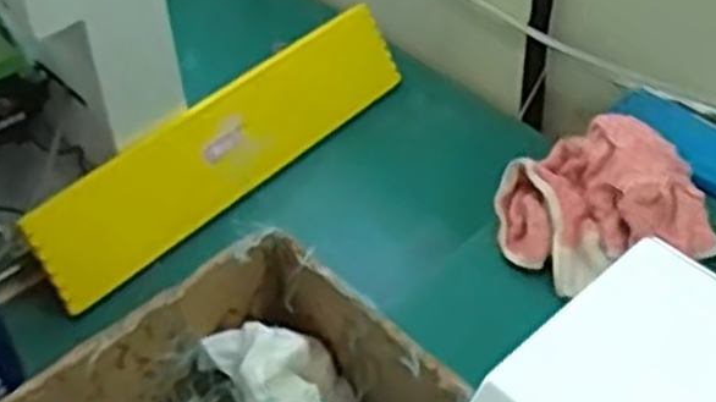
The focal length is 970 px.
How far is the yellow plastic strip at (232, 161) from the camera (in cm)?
77.6
